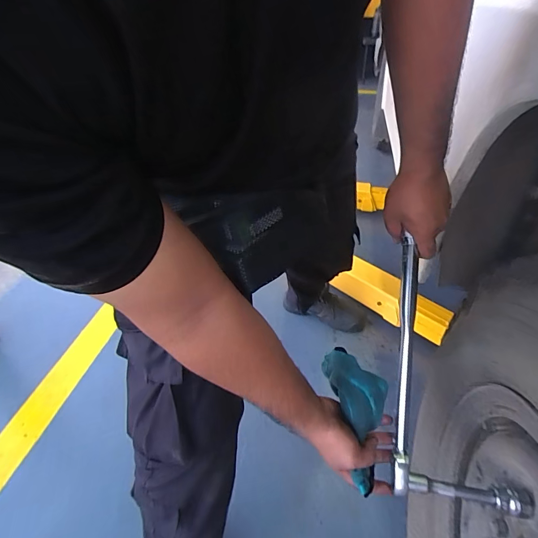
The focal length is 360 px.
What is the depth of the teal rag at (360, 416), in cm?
50.0
